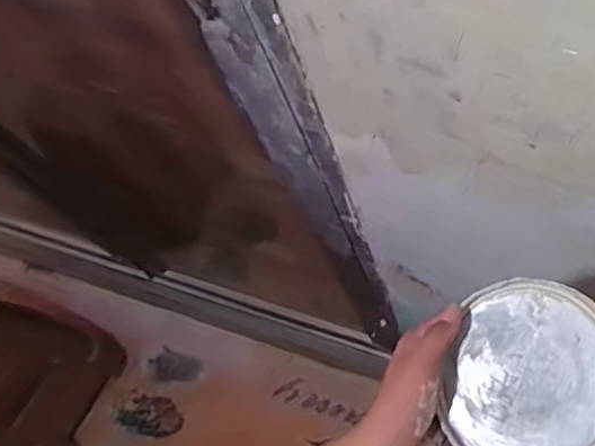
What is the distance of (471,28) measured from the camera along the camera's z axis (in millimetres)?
407

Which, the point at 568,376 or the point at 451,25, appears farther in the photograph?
the point at 568,376

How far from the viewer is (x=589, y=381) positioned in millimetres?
461

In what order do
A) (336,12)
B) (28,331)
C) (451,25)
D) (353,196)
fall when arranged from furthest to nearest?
(28,331)
(353,196)
(336,12)
(451,25)

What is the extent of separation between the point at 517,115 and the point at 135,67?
1.543 meters

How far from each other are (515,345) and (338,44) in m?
0.281

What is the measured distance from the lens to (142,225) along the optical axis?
224.4 centimetres

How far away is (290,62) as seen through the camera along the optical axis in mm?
551

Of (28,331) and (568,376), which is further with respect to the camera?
(28,331)

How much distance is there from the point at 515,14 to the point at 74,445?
76.69 inches

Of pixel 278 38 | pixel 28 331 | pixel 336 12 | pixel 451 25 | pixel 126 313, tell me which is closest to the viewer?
pixel 451 25

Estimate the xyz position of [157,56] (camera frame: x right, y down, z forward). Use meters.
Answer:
(-0.366, -0.462, 1.847)

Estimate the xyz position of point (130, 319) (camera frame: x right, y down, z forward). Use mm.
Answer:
(-477, 285, 2113)

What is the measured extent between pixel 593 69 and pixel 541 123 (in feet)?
0.288

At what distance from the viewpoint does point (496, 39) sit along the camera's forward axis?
0.406 metres

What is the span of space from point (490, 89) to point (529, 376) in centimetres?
23.2

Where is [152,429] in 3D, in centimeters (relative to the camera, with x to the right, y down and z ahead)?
(-38.6, 58.7, 200.7)

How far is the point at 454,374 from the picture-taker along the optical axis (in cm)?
50.4

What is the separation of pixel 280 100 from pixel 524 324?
323 mm

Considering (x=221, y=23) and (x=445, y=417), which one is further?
(x=221, y=23)

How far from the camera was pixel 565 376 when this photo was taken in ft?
1.546

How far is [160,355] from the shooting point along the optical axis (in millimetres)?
2064

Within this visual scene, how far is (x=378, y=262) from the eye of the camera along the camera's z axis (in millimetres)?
917
